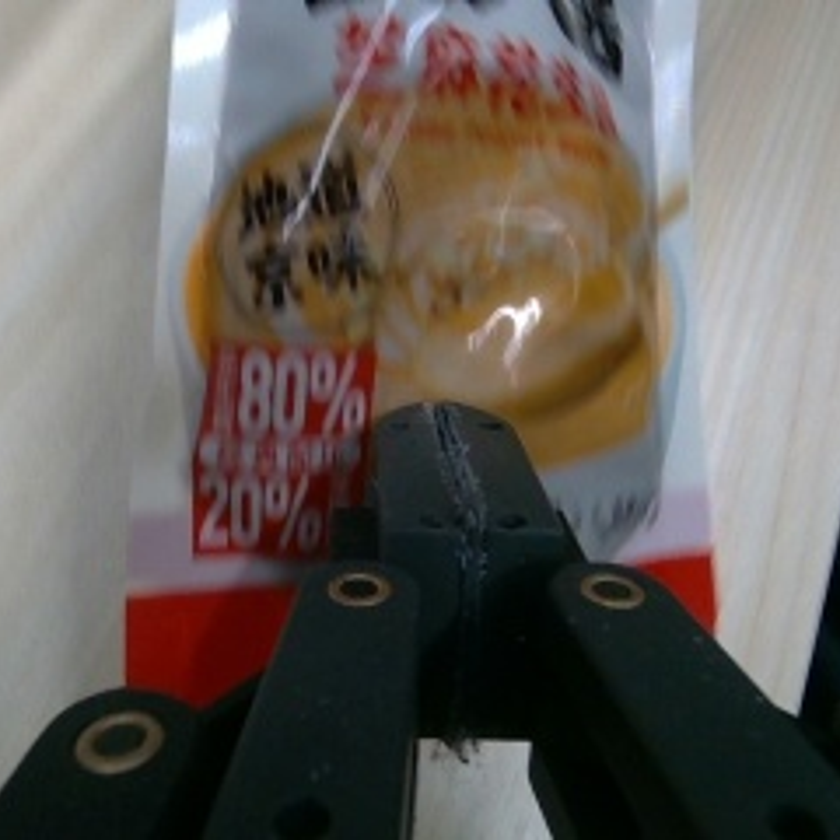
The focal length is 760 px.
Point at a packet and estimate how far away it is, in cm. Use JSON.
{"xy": [425, 215], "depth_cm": 11.7}
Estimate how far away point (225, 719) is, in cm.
6.0
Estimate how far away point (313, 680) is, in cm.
5.7
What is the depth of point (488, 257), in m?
0.12
